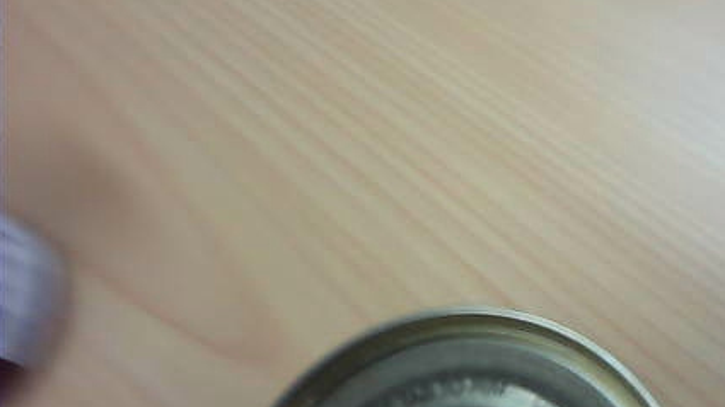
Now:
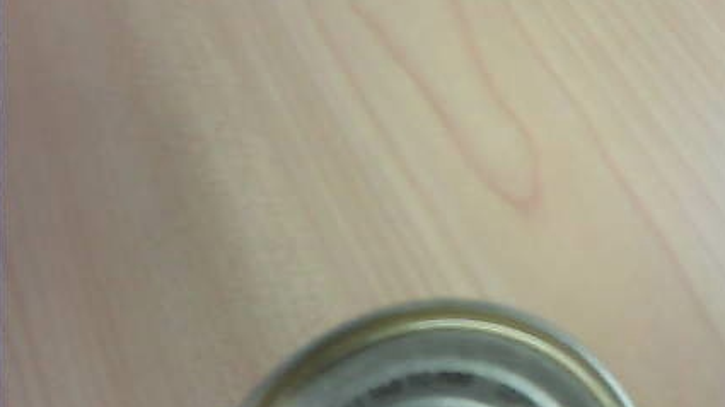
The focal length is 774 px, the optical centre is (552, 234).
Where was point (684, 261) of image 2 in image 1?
[124, 87]
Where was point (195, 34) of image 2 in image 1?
out of view
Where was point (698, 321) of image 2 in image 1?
[134, 123]
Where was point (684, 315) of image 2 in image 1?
[124, 124]
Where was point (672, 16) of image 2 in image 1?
out of view
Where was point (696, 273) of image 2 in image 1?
[133, 91]
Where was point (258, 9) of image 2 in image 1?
out of view
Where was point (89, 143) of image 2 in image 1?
out of view
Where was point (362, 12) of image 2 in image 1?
out of view
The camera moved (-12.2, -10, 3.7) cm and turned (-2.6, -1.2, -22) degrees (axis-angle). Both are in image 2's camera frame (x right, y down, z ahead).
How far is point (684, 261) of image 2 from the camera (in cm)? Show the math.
In image 1: (124, 87)
Lens distortion: small
Corrected for the turn = (124, 87) rotated by (2.6, 1.2, 22) degrees = (231, -95)
Parallax in x = 231 - 684 = -453 px
Pixels from centre = 231 - 552 = -321 px
Depth = (focal length * move right - pixels from centre * move ahead) / parallax = (774 * (-12.2) - (-321) * 3.7) / (-453) = (-9442.8 - (-1187.7)) / (-453) = -8255.1 / (-453) = 18.2 cm
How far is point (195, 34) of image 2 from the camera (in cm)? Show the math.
In image 1: out of view, so can't triangulate
Depth: about 22.5 cm
